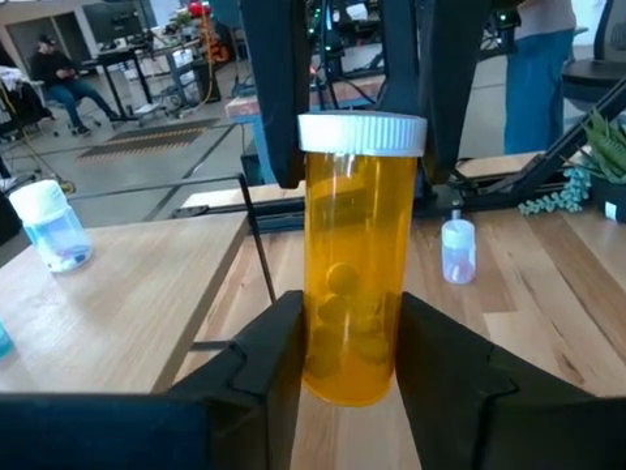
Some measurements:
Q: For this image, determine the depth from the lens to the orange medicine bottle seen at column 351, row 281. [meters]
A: About 0.088 m
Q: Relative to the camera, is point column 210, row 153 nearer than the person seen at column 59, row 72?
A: Yep
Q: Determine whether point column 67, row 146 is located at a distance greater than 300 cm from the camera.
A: Yep
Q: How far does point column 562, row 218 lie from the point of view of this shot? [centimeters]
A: About 52.1 cm
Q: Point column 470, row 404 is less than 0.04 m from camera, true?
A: Nope
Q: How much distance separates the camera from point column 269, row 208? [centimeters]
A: About 66.5 cm
